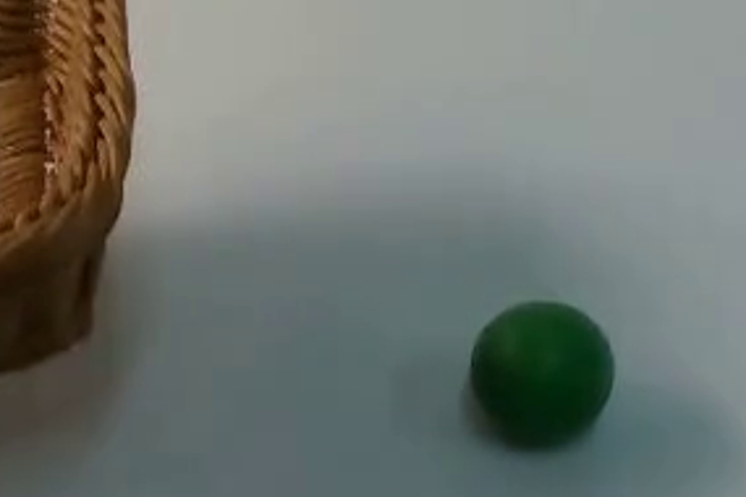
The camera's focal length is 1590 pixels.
Operator: Planning a pinch grasp: is the ball narrower than the 9.2 cm finger gap?
Robot: Yes.
